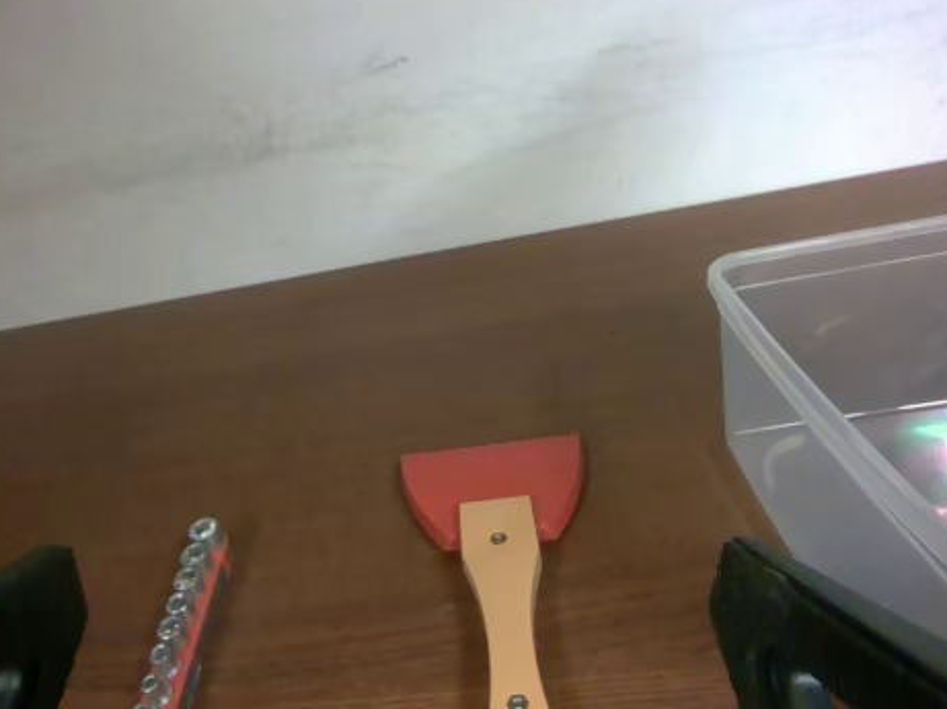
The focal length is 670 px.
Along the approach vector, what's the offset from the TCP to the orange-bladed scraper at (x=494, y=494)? 19.2cm
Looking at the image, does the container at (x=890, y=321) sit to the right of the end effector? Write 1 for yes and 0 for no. 1
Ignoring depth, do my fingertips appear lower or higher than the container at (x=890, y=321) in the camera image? lower
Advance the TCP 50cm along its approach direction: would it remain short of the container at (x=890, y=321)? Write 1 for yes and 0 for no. 0
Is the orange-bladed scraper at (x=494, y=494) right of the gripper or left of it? right
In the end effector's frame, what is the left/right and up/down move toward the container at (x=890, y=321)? 22.5cm right and 5.4cm down
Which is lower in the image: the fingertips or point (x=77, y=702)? point (x=77, y=702)
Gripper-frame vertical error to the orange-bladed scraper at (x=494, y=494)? 14.1cm down
